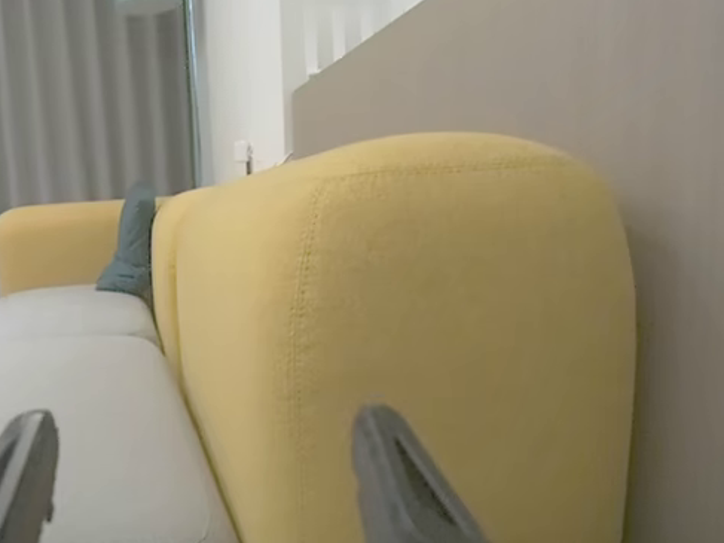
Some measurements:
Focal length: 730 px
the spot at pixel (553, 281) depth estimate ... 24 inches
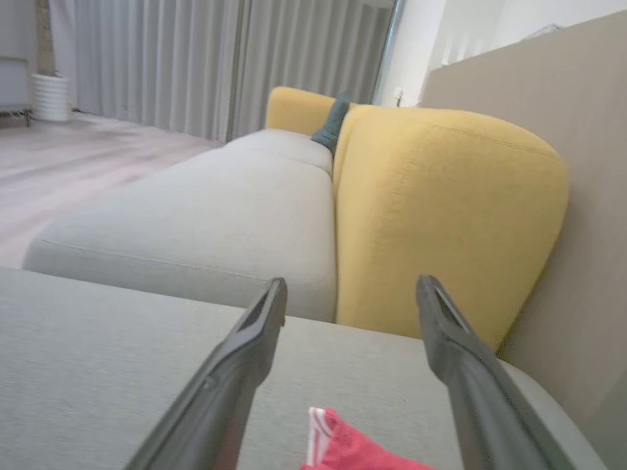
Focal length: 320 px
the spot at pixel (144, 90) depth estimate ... 141 inches
